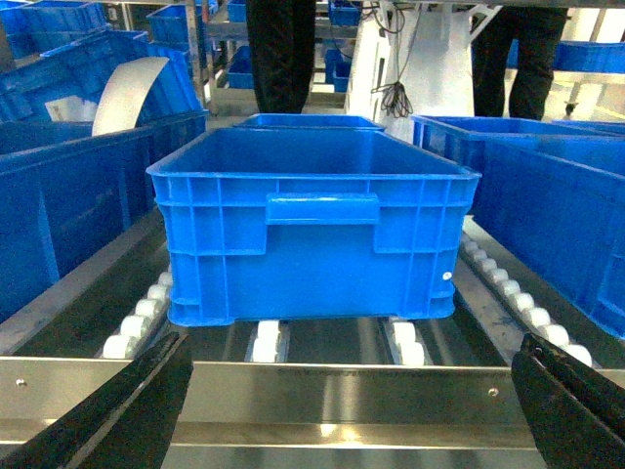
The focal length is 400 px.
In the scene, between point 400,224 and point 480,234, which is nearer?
point 400,224

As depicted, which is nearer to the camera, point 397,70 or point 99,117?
point 99,117

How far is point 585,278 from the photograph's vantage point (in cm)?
46.1

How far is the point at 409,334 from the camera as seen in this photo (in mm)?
425

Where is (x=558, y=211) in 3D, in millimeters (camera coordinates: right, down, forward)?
(314, -42, 517)

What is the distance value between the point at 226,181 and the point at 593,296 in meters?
0.423

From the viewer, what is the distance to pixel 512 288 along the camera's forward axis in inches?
21.31

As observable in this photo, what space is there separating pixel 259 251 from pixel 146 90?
470 mm

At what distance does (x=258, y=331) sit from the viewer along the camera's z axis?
0.427 meters

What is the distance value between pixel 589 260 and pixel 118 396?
0.516 meters

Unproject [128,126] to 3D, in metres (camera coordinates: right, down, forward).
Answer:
(-0.332, -0.202, 0.679)

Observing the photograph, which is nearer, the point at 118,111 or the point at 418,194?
the point at 418,194

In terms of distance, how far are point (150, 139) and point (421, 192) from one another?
593 mm

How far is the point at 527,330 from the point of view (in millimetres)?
464

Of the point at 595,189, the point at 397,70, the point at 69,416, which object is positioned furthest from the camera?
the point at 397,70

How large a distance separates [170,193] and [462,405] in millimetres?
326

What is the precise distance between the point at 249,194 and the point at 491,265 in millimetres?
426

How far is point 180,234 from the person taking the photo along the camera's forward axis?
377mm

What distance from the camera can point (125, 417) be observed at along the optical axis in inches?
2.94

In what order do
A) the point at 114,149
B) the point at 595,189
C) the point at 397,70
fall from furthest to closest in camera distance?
1. the point at 397,70
2. the point at 114,149
3. the point at 595,189

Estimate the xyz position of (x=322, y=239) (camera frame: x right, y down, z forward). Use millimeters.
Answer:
(2, -3, 388)

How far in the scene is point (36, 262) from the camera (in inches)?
17.26

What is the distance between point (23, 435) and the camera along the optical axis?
0.362m
